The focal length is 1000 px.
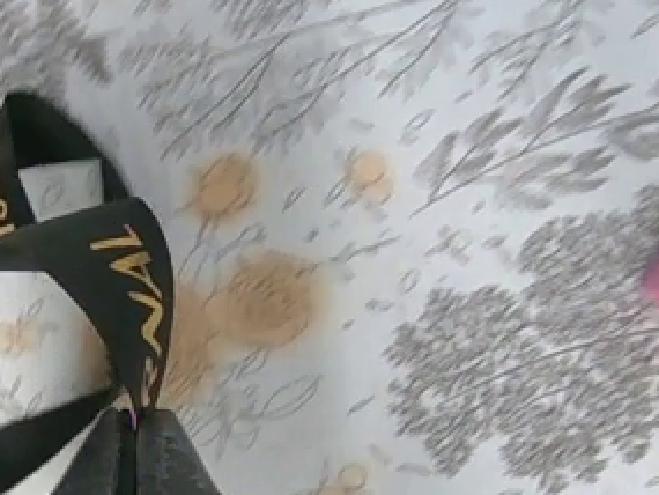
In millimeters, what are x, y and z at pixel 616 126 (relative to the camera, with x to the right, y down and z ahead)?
(86, -37, 333)

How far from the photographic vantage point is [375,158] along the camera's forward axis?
32.6 centimetres

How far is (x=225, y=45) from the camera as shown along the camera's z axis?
321 millimetres

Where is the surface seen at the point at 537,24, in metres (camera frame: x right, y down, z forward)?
(0.062, -0.069, 0.331)

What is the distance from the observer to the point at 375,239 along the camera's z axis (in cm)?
32.5

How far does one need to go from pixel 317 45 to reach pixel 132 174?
0.071 m

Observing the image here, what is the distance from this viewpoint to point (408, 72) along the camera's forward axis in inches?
12.88

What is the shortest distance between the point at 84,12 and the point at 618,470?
0.731ft

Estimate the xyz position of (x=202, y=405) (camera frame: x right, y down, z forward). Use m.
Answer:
(-0.041, 0.051, 0.318)

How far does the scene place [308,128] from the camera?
32.4 centimetres

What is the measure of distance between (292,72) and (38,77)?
0.081m

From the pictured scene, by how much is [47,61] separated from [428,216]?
0.430ft

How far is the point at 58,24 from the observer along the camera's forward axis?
31.6 cm

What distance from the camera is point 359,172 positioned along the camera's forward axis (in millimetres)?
325

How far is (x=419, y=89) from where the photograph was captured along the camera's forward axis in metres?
0.327

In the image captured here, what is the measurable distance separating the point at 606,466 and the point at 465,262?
78 millimetres

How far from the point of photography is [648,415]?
33.3 cm

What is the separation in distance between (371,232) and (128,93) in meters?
0.089
